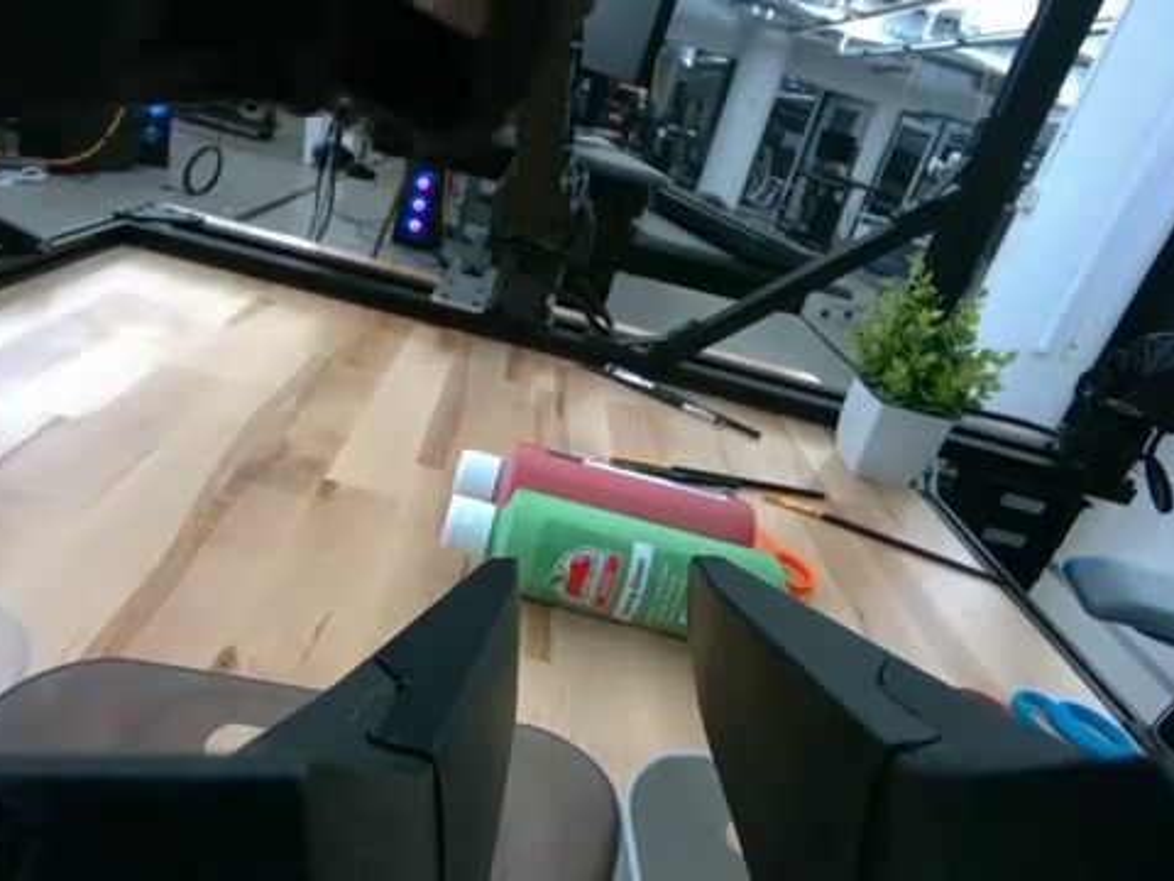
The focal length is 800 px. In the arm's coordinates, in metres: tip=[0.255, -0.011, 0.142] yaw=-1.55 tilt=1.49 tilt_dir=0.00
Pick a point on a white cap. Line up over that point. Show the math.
White cap: at (468, 522)
Going straight down, the gripper lands: below the picture
Offset right in the picture ≈ -0.010 m
Offset up in the picture ≈ 0.232 m
Picture right, in the arm's axes = (cos(yaw), sin(yaw)) = (cos(-1.55), sin(-1.55)) = (0.021, -1.000)
Picture up, in the arm's axes = (-sin(yaw), cos(yaw)) = (1.000, 0.021)
Move = offset right × picture right + offset up × picture up = -0.010 × (0.021, -1.000) + 0.232 × (1.000, 0.021) = (0.232, 0.015) m
Target = tip + move = (0.255, -0.011) + (0.232, 0.015) = (0.487, 0.004) m
Distance to move = √(0.232² + 0.015²) = 0.232 m
Lined up before the move (within 0.02 m)? 0.232 ≥ 0.02, so no
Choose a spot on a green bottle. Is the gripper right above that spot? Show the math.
Green bottle: at (605, 561)
Going straight down, the gripper lands: below the picture
Offset right in the picture ≈ 0.054 m
Offset up in the picture ≈ 0.215 m
Picture right, in the arm's axes = (cos(yaw), sin(yaw)) = (cos(-1.55), sin(-1.55)) = (0.021, -1.000)
Picture up, in the arm's axes = (-sin(yaw), cos(yaw)) = (1.000, 0.021)
Move = offset right × picture right + offset up × picture up = 0.054 × (0.021, -1.000) + 0.215 × (1.000, 0.021) = (0.216, -0.049) m
Target = tip + move = (0.255, -0.011) + (0.216, -0.049) = (0.471, -0.060) m
Distance to move = √(0.216² + (-0.049)²) = 0.221 m
Lined up (within 0.02 m)? 0.221 ≥ 0.02, so no
